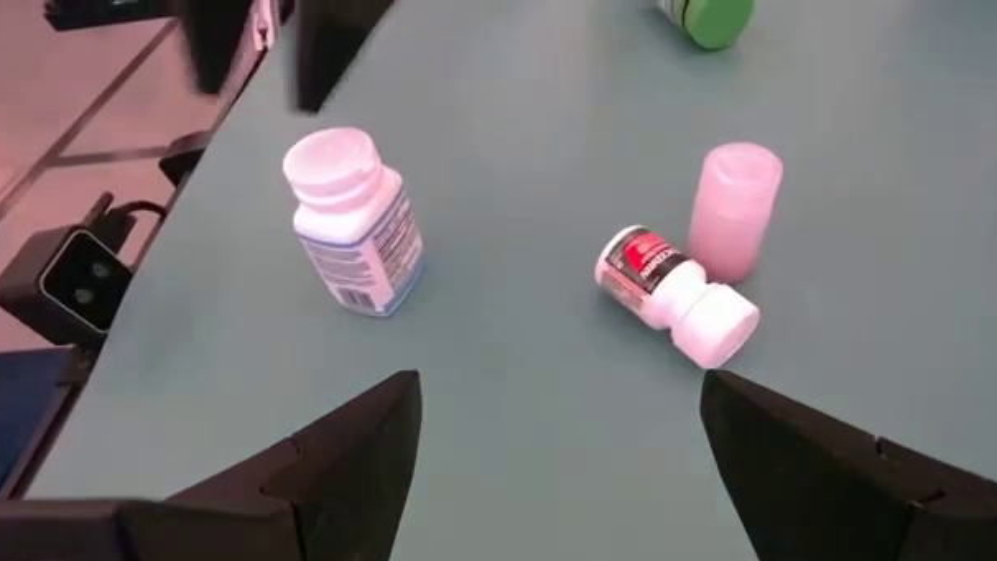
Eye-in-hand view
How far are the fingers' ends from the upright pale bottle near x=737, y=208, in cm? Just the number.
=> 15.4
